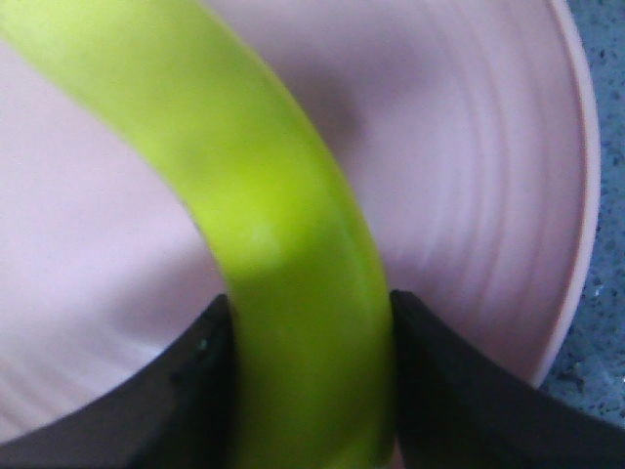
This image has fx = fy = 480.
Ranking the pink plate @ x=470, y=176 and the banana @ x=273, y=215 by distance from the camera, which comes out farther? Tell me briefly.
The pink plate is farther.
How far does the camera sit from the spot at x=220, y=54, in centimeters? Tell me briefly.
About 9.0 centimeters from the camera.
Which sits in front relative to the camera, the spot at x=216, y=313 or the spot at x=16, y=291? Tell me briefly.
That would be the spot at x=216, y=313.
